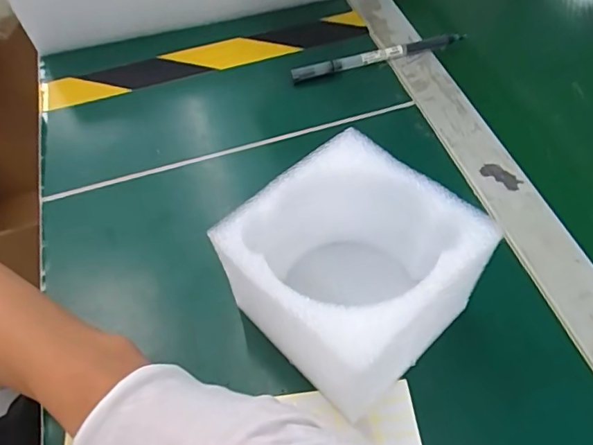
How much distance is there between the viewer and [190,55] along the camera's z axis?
47.1 cm

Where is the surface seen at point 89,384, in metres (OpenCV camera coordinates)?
(-0.100, 0.078, 0.238)

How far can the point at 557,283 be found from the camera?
0.305 m

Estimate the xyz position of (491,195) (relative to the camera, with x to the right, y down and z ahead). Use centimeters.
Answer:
(13.9, -1.9, 34.9)

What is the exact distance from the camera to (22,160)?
4.357ft

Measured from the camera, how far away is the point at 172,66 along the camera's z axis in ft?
1.514

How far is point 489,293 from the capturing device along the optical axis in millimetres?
293

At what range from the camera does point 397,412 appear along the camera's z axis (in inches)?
10.52

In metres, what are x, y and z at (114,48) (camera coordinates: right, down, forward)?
(-0.176, -0.169, 0.475)

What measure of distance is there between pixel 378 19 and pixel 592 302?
31.9 cm

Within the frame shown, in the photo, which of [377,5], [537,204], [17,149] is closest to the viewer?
[537,204]

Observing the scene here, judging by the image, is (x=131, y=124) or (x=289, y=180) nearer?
(x=289, y=180)

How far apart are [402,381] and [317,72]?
0.896 ft

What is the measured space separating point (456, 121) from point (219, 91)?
21.3 cm

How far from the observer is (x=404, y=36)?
46.2 centimetres

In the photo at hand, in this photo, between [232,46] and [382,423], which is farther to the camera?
[232,46]

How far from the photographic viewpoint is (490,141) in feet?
1.232

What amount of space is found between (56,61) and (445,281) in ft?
1.452

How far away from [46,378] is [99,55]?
33.9 centimetres

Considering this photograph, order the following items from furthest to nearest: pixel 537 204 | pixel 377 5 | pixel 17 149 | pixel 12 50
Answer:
pixel 17 149, pixel 12 50, pixel 377 5, pixel 537 204

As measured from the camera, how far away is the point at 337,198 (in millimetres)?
264

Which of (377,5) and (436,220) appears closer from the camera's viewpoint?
(436,220)

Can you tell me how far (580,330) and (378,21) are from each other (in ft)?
1.076
